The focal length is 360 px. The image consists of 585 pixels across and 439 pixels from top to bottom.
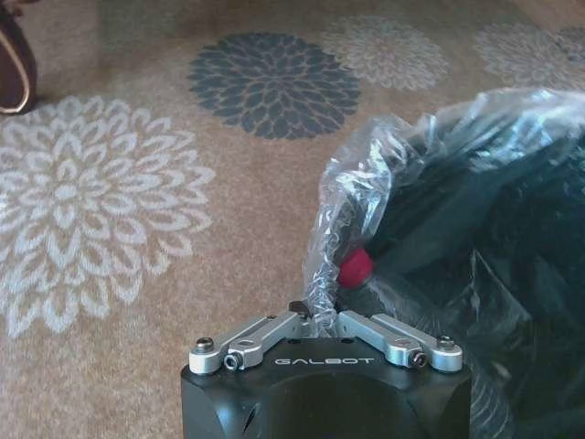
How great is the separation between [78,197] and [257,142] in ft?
1.050

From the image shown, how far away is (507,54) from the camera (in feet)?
3.428

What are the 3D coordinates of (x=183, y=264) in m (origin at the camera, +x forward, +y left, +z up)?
(0.533, 0.163, -0.059)

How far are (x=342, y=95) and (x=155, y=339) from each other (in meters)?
0.632

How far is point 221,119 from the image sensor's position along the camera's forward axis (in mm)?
712

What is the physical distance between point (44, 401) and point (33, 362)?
0.165 ft

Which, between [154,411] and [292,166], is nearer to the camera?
[154,411]

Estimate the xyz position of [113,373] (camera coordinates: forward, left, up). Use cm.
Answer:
(44.1, 22.2, -18.3)

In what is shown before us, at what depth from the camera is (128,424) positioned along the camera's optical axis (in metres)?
0.415

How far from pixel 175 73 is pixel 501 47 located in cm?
94.2

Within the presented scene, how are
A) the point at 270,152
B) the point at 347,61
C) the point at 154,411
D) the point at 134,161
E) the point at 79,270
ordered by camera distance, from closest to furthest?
the point at 154,411 → the point at 79,270 → the point at 134,161 → the point at 270,152 → the point at 347,61

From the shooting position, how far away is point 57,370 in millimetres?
433

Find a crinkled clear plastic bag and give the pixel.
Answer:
(365,196)

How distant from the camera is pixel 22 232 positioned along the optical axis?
0.521 m

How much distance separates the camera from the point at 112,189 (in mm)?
585

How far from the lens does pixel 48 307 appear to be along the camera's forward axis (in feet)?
1.544

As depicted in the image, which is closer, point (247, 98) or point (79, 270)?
point (79, 270)

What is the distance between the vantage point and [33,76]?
2.000 ft
